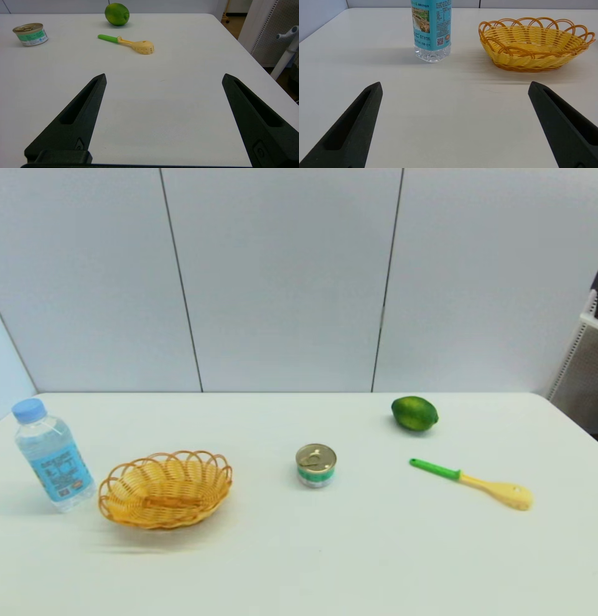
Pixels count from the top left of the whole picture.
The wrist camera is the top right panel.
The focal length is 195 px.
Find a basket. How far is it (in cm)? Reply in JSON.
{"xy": [533, 42], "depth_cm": 36.3}
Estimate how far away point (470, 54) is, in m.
0.371
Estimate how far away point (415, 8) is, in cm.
29.3
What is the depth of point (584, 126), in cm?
8.4
